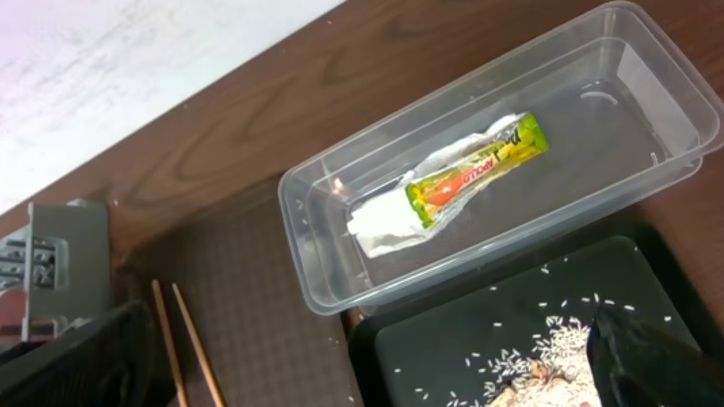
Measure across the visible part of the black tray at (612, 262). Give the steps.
Real span ≈ 29.5 cm
Edges: (350, 352), (692, 290)
Span in the image = √((692 - 350)² + (352 - 290)²) = 348 px
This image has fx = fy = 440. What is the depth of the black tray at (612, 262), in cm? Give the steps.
Depth = focal length · real span / span in the image = 440 · 29.5 / 348 = 37.3 cm
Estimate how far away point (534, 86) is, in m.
0.40
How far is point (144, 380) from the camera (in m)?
0.09
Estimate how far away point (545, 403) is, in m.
0.35
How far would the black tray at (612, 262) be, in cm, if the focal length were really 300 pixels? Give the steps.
Depth = focal length · real span / span in the image = 300 · 29.5 / 348 = 25.4 cm
